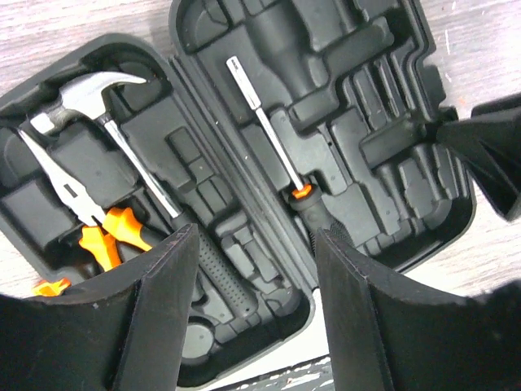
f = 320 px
With col = int(2 * x / width), which index would the hammer at (80,98) get, column 0 or column 1?

column 0

Trimming a strip off just one side edge, which side, right or left, would you crop to cut out the hammer at (80,98) but keep the screwdriver at (306,201)?

left

If you rotated this photo by 180 degrees, would the pliers at (118,221) be the lower of the two, compared with the hammer at (80,98)?

no

Would the right arm have the shorter reach to the pliers at (118,221), if arms stood at the photo's left and right edges?

no

If a hand at the photo's centre retreats from the pliers at (118,221), does it go right or left?

right

